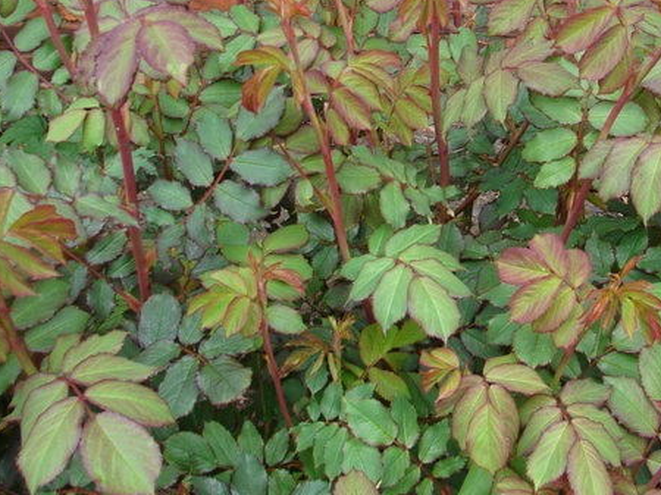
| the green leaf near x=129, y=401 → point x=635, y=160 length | 0.43 m |
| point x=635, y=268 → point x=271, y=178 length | 0.37 m |
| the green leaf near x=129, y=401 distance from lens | 0.90 m |
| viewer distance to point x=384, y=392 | 1.09 m |
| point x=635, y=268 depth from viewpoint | 1.19 m |
